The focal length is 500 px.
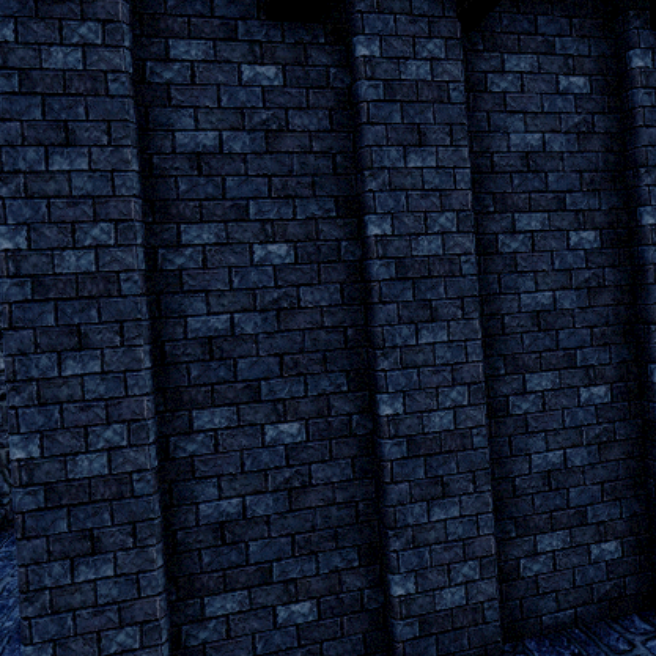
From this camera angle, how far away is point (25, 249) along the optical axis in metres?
3.61

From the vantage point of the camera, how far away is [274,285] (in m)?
4.19

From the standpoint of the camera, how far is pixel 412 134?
417 cm

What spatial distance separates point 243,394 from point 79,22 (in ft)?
10.1

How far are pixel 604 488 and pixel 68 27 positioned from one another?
20.0 feet

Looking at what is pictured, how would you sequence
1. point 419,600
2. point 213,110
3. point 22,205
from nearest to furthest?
point 22,205 → point 213,110 → point 419,600

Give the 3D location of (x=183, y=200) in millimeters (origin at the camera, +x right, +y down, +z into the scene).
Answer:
(-1169, -1041, 4006)

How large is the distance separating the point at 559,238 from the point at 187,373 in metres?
3.60

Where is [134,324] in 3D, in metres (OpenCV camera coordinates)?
(-1.45, -0.04, 3.80)

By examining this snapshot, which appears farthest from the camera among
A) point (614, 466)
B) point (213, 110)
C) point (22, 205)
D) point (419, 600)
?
point (614, 466)

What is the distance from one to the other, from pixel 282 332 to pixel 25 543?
2.37 metres

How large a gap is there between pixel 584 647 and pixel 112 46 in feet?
21.0

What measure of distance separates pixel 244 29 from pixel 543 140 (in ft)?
9.51

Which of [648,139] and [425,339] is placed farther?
[648,139]

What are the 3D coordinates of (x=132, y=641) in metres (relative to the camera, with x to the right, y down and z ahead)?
(-1.45, 2.30, 3.93)

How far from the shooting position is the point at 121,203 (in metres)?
3.73

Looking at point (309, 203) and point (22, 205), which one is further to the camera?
point (309, 203)

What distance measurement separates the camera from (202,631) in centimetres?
423

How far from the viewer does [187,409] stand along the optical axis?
4.11m

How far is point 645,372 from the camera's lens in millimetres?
4884

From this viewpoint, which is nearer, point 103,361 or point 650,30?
point 103,361

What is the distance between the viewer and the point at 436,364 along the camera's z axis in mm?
4319

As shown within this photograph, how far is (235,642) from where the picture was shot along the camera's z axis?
169 inches
